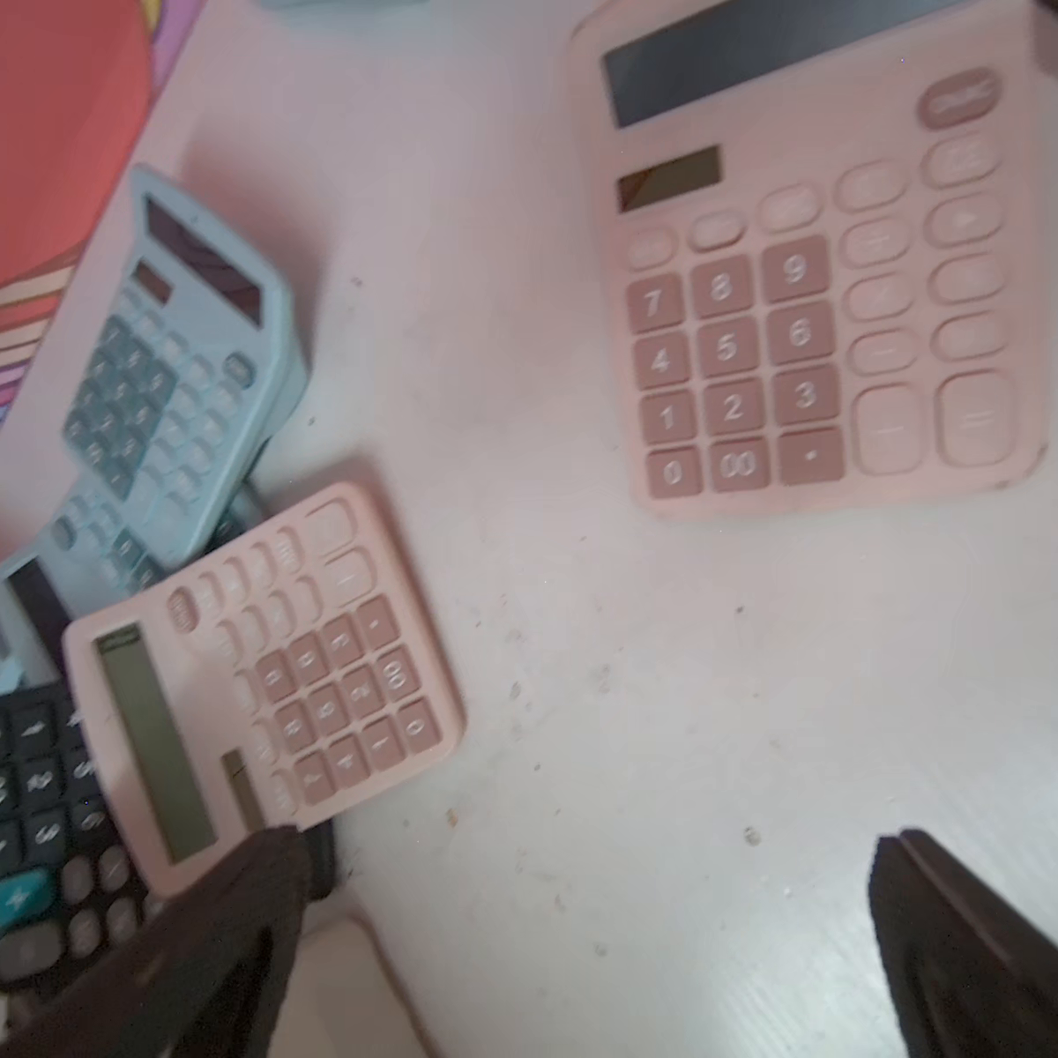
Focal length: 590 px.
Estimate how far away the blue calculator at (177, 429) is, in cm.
28.0
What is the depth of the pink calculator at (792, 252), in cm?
16.6
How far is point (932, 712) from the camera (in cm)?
18.3
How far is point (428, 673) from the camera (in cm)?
24.4
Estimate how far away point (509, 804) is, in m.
0.24
